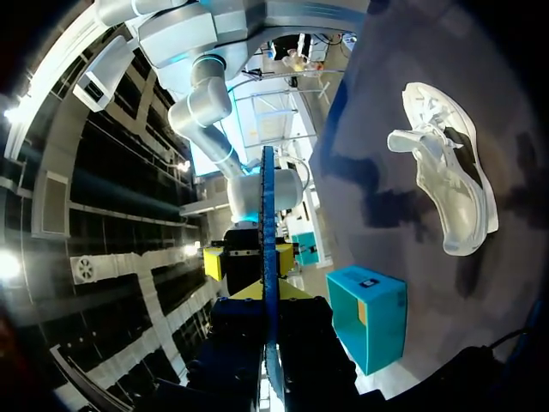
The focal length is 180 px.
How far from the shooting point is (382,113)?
0.34 meters

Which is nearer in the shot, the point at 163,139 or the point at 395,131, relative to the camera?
the point at 395,131

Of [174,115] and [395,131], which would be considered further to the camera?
[174,115]

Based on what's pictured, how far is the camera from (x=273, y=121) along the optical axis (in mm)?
3479

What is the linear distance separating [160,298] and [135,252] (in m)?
1.49

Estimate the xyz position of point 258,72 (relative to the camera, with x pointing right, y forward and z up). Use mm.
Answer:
(-238, 2397, 2309)

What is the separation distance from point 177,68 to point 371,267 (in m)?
1.02

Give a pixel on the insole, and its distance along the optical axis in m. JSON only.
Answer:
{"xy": [268, 222], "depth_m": 0.096}

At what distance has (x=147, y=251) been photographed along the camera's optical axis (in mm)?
3879

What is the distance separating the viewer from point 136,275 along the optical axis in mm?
3321

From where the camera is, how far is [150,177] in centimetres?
425.6

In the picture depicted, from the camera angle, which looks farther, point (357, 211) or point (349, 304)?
point (349, 304)

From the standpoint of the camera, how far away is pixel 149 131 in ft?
13.46

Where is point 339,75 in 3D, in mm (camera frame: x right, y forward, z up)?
(732, 1490, 1489)

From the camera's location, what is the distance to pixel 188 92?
0.58 m

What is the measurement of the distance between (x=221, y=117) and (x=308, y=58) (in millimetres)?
2055

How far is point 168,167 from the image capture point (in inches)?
197.65

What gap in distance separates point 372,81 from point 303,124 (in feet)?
8.87
